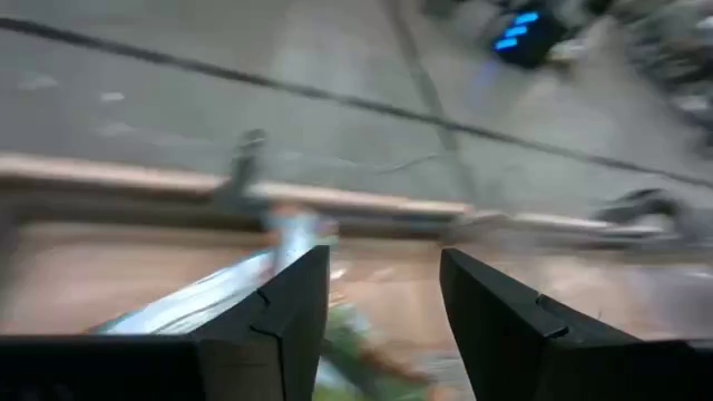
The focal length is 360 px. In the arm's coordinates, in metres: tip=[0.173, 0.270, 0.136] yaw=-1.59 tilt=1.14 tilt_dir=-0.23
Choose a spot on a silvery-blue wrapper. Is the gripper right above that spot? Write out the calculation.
Silvery-blue wrapper: pixel (212, 301)
Where the gripper would land: (276, 390)
Gap right in the picture ≈ -0.048 m
Gap up in the picture ≈ 0.038 m
Picture right, in the arm's axes = (cos(yaw), sin(yaw)) = (cos(-1.59), sin(-1.59)) = (-0.019, -1.000)
Picture up, in the arm's axes = (-sin(yaw), cos(yaw)) = (1.000, -0.019)
Move = gap right * picture right + gap up * picture up = -0.048 * (-0.019, -1.000) + 0.038 * (1.000, -0.019) = (0.039, 0.047) m
Goal = tip + move = (0.173, 0.270) + (0.039, 0.047) = (0.212, 0.317) m
Length of the move = sqrt(0.039^2 + 0.047^2) = 0.061 m
Lined up (within 0.02 m)? 0.061 >= 0.02, so no
